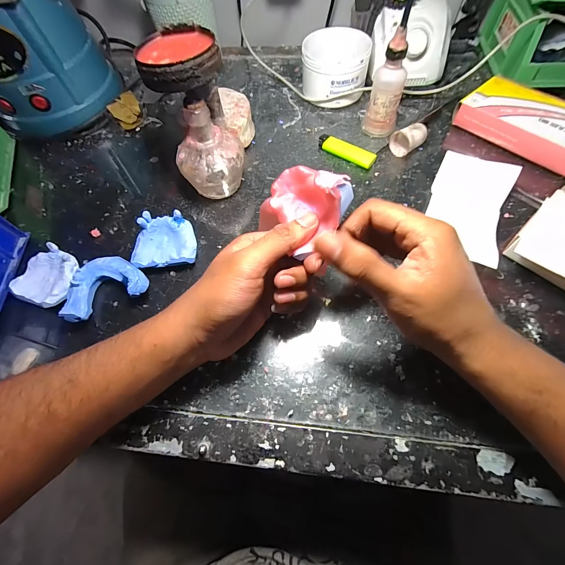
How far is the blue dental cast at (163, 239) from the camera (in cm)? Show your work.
Endpoints: (132, 251), (197, 250)
Actual size ~ 6.9 cm
Apparent size = sqrt((197 - 132)**2 + (251 - 250)**2) = 65 px
Focal length ~ 290 px
Distance from the camera = focal length * actual size / apparent size = 290 * 6.9 / 65 = 30.8 cm
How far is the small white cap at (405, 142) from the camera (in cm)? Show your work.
Endpoints: (390, 150), (425, 125)
Actual size ~ 5.4 cm
Apparent size = sqrt((425 - 390)**2 + (150 - 125)**2) = 43 px
Distance from the camera = focal length * actual size / apparent size = 290 * 5.4 / 43 = 36.4 cm
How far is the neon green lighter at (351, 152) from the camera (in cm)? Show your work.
Endpoints: (319, 139), (374, 162)
Actual size ~ 7.7 cm
Apparent size = sqrt((374 - 319)**2 + (162 - 139)**2) = 60 px
Distance from the camera = focal length * actual size / apparent size = 290 * 7.7 / 60 = 37.2 cm
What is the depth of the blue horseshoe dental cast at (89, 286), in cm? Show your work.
Endpoints: (58, 315), (145, 274)
Actual size ~ 9.6 cm
Apparent size = sqrt((145 - 58)**2 + (315 - 274)**2) = 96 px
Distance from the camera = focal length * actual size / apparent size = 290 * 9.6 / 96 = 29.0 cm
